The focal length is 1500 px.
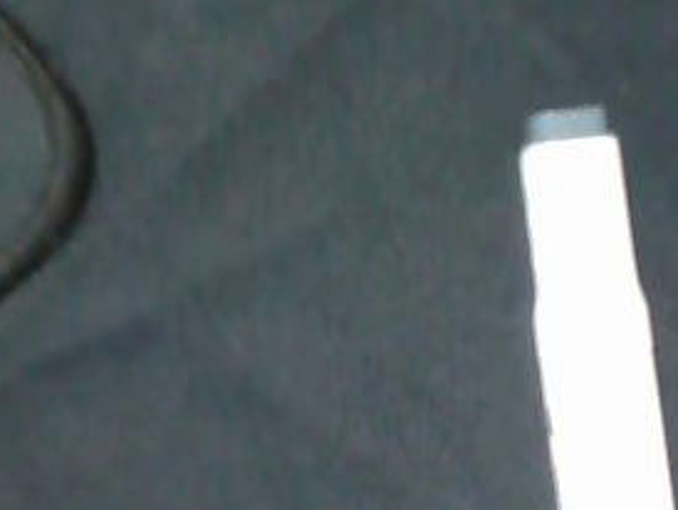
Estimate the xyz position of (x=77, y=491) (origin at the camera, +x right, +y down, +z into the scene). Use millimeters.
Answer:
(-39, 35, 227)

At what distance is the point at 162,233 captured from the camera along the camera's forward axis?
229 mm

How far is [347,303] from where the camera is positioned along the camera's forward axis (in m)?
0.229

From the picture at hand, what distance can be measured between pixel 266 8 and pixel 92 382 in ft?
0.206

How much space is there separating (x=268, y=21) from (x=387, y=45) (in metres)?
0.019

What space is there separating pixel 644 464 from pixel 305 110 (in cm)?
7.4

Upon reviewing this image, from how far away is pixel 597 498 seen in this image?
228mm

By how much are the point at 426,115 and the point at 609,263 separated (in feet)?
0.118

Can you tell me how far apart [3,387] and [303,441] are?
4.6 centimetres

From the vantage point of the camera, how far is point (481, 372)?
22.9 cm

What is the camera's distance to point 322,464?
22.8 cm

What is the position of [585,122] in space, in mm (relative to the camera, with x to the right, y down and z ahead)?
(38, -20, 231)

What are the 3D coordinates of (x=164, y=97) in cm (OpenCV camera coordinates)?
(-2.7, -2.4, 23.0)

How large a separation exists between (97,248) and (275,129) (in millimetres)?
33

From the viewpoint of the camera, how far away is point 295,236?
9.03 inches

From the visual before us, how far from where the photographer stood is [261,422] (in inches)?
8.98

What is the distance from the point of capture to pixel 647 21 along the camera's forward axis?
0.761 feet

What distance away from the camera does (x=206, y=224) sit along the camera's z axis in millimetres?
229
